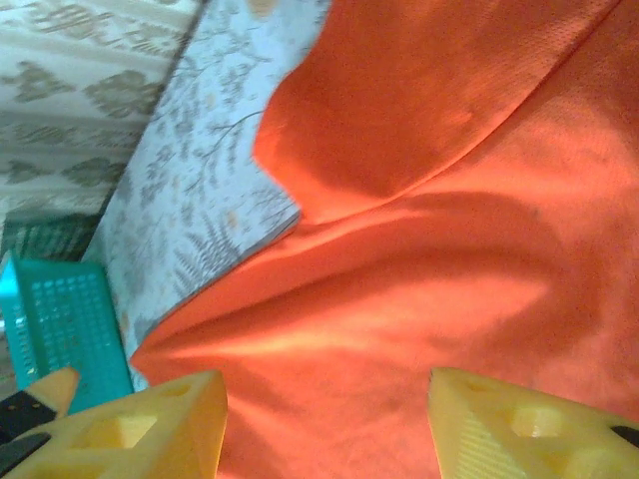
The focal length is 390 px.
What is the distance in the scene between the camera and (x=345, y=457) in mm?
257

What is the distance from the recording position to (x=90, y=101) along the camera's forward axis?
1.169ft

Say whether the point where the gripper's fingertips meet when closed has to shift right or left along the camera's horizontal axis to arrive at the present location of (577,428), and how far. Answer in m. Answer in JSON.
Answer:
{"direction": "right", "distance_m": 0.040}

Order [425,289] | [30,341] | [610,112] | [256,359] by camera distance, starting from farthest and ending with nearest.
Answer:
1. [30,341]
2. [256,359]
3. [425,289]
4. [610,112]

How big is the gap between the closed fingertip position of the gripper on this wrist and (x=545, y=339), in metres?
0.11

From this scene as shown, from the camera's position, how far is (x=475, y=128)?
0.16 m

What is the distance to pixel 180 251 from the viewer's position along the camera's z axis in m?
0.38

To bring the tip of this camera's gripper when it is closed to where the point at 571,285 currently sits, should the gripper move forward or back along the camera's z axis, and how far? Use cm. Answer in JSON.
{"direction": "forward", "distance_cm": 5.7}

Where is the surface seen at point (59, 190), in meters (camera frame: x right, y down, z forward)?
(-0.320, -0.060, 0.469)

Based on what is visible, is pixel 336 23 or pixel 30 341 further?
pixel 30 341

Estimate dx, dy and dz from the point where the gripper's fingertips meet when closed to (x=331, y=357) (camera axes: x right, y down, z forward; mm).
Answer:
(5, 41, 159)

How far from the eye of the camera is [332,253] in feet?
0.76

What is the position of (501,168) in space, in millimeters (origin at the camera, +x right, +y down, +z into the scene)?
(75, -30, 163)

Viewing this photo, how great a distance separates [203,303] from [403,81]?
260 mm

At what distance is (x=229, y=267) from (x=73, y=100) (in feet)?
0.69

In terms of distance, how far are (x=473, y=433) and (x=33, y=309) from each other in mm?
557

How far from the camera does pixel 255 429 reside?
0.33m

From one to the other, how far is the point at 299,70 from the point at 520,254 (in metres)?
0.15

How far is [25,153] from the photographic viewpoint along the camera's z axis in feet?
1.27

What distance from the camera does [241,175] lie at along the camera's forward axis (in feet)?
0.96

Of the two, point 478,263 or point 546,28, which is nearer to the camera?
point 546,28

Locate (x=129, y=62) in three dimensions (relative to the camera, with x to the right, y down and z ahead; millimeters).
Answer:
(-166, -152, 332)

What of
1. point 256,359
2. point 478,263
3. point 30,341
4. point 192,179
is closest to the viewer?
point 478,263

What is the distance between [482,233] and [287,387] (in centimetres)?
19.2

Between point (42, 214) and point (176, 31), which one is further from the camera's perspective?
point (42, 214)

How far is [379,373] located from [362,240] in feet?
0.26

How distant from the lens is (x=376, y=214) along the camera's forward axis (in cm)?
20.6
